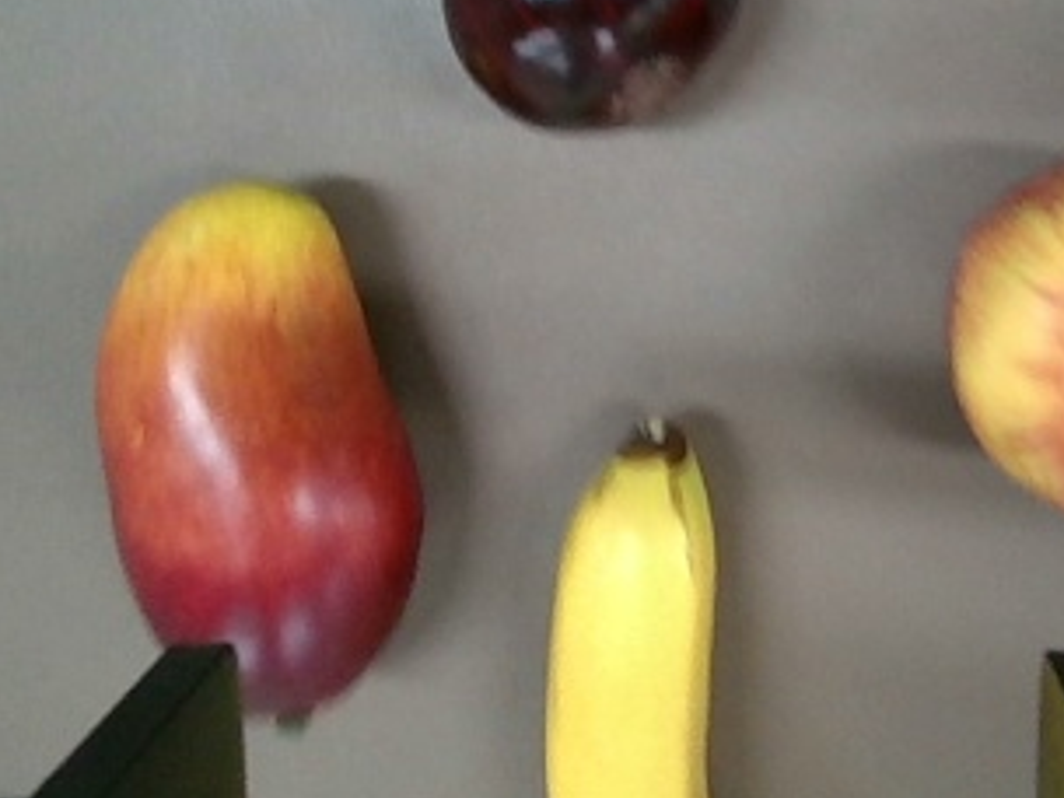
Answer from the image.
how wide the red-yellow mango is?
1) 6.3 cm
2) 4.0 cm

1

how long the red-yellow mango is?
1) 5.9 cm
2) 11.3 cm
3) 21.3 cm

2

